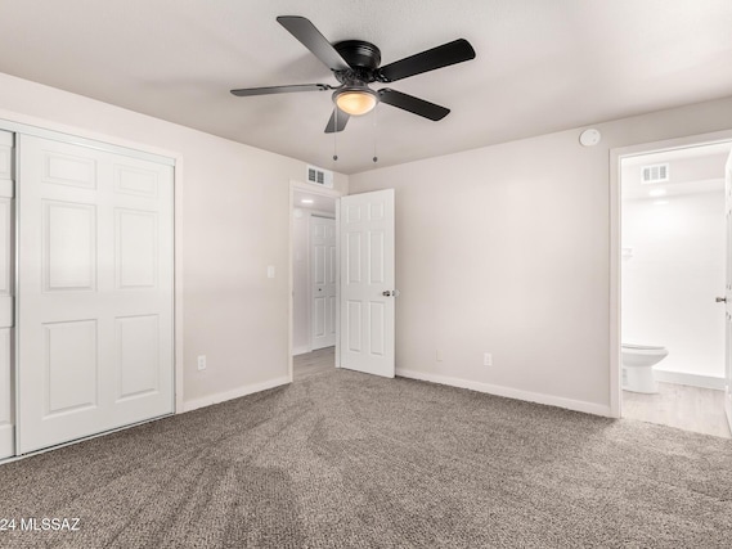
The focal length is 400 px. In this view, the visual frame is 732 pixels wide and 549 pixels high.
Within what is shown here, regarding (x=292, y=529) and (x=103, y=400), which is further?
(x=103, y=400)

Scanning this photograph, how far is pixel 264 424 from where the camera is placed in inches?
119

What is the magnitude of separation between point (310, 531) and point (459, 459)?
105cm

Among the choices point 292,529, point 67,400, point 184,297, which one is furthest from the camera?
point 184,297

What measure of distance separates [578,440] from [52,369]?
11.7 feet

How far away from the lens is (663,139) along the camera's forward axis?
2899mm

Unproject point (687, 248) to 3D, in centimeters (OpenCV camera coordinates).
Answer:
(347, -28, 416)

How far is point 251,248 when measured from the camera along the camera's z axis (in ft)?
12.7

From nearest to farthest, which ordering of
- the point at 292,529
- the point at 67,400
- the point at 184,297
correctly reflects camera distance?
the point at 292,529 → the point at 67,400 → the point at 184,297

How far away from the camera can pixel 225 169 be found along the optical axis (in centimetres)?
367

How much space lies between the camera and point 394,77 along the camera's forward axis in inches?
78.9

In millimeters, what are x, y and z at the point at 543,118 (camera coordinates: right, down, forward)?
(1405, -1230, 3091)

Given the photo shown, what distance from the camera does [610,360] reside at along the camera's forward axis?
10.3 ft

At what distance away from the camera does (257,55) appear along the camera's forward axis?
224 cm

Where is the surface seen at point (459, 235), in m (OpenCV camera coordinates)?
(0.96, -0.39, 4.00)

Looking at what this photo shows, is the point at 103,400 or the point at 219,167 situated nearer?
the point at 103,400

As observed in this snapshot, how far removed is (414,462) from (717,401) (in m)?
3.15

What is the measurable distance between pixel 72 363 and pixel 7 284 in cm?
64

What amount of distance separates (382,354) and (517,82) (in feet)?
9.63

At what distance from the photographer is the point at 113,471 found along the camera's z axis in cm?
235

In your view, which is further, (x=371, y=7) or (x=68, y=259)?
(x=68, y=259)

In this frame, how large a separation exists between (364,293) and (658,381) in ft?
11.2

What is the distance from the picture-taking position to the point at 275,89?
2.07 m
